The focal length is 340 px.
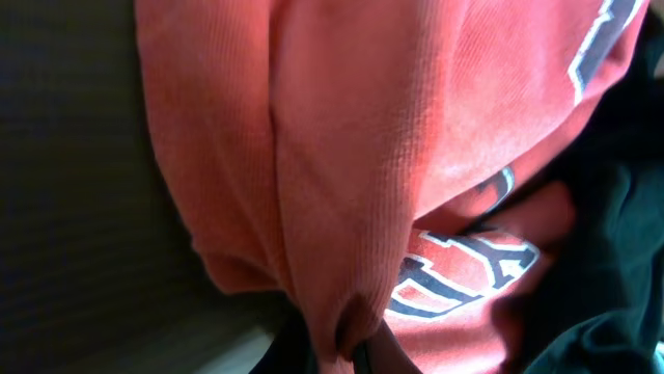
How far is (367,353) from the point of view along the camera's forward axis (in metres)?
0.06

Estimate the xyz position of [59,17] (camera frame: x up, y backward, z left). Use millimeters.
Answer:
(33, -65, 54)

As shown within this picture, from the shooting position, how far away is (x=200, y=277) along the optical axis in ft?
0.27

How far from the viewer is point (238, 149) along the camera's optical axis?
8.2 centimetres

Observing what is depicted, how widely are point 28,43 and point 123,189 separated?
3.2 centimetres

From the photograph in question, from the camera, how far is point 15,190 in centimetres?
6.3

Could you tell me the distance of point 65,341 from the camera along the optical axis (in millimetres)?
68

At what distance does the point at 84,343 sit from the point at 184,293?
0.068 feet

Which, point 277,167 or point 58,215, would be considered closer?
point 58,215

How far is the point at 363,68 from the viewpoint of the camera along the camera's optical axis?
87 mm

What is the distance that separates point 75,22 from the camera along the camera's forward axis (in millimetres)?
67

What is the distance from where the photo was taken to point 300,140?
87mm

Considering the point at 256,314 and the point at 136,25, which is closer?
the point at 136,25

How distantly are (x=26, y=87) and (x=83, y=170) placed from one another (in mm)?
18

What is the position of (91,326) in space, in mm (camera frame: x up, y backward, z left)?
(-29, -70, 51)

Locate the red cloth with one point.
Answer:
[363, 156]

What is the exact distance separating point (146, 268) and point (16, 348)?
2.5 centimetres
